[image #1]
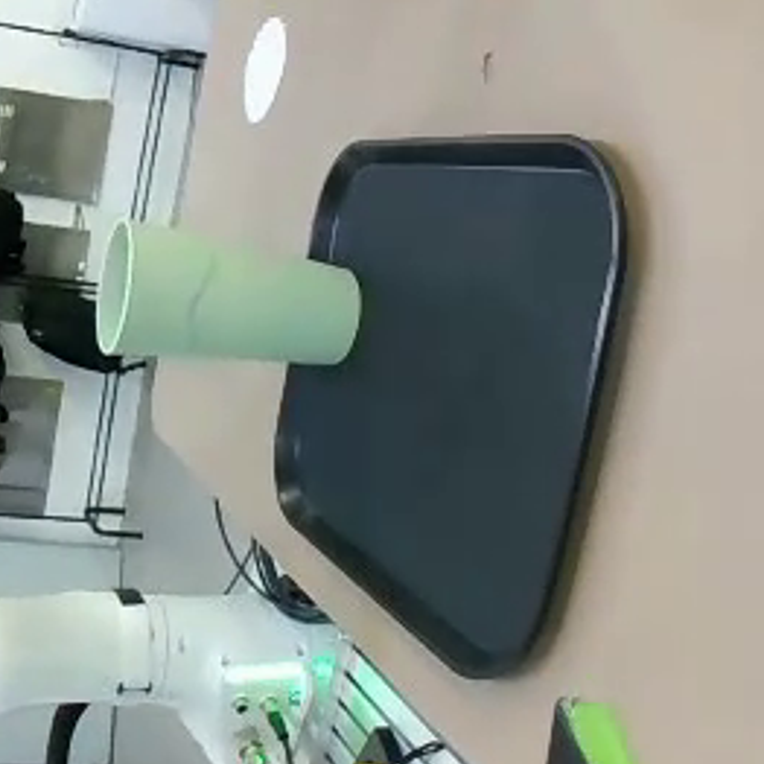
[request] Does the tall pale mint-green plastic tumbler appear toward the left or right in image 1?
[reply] Left.
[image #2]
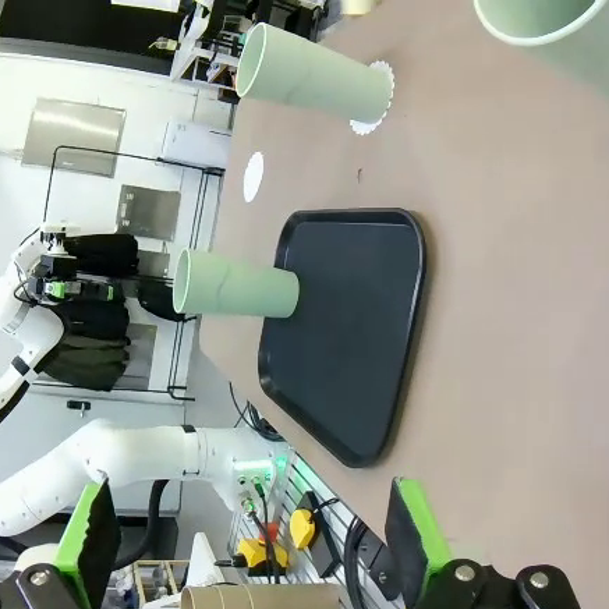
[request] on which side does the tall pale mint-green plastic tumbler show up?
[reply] Left.
